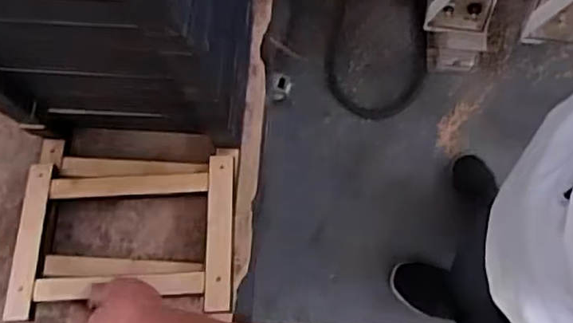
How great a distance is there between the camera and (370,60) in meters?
1.523

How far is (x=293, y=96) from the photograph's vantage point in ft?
4.788

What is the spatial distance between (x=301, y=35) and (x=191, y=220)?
0.896 meters

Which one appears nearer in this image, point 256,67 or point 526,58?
point 256,67

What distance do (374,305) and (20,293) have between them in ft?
2.885

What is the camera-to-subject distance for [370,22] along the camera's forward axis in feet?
5.060

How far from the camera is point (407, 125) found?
1478 millimetres

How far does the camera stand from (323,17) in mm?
1528

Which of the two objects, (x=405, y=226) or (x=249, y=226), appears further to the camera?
(x=405, y=226)

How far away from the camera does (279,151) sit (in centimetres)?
142.2

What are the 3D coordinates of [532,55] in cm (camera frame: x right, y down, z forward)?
(61.4, -26.3, 148.9)

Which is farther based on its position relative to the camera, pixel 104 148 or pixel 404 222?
pixel 404 222

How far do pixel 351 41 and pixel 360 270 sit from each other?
56.5 cm

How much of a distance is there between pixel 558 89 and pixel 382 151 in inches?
18.44

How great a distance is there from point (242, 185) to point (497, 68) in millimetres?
994

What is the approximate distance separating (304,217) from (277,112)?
0.253m

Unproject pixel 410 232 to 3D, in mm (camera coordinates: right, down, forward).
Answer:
(289, 165, 1401)

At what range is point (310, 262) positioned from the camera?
139.3 cm

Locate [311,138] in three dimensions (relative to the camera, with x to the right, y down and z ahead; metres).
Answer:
(0.062, -0.054, 1.447)

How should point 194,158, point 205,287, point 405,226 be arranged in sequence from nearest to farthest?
point 205,287 → point 194,158 → point 405,226

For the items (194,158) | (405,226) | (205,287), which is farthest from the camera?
(405,226)

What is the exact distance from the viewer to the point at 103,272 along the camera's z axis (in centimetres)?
68.7

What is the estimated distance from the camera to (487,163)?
1428mm
